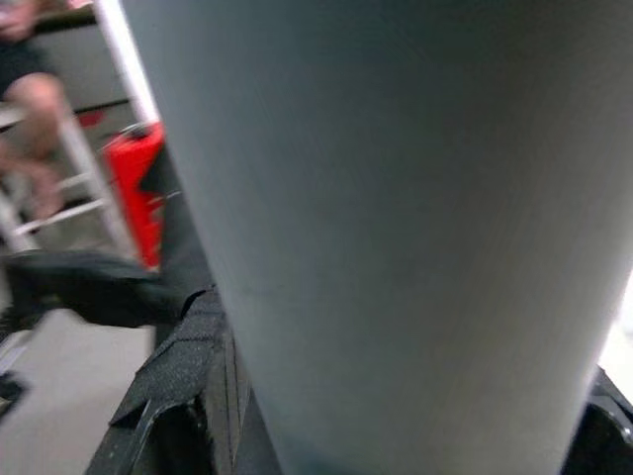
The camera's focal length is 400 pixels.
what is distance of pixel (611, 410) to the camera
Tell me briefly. Estimated at 6.0cm.
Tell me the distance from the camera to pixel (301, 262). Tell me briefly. Approximately 4.8cm.
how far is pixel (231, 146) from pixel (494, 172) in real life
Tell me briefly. Somewhere around 2.8cm.
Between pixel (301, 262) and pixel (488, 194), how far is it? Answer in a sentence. I get 2.2cm.
